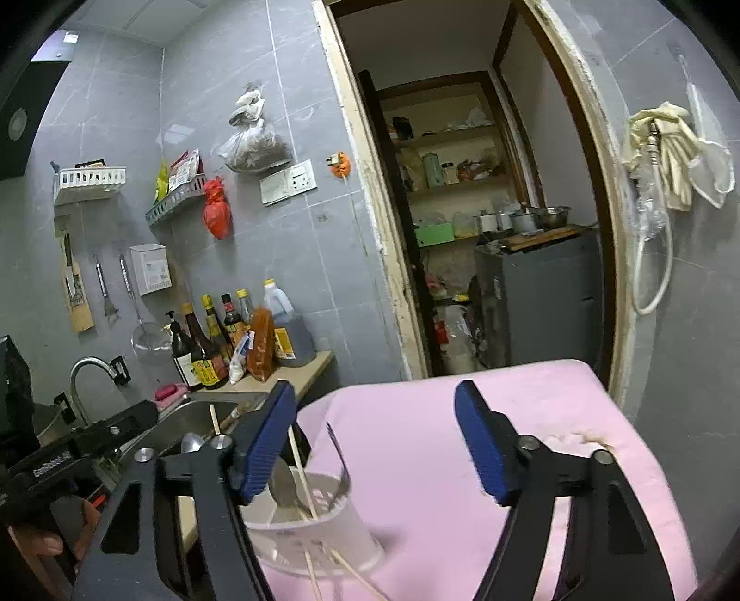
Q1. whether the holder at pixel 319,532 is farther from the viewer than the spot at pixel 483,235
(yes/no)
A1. No

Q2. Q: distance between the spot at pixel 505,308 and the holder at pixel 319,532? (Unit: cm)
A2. 109.5

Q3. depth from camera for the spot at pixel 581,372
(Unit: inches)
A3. 15.6

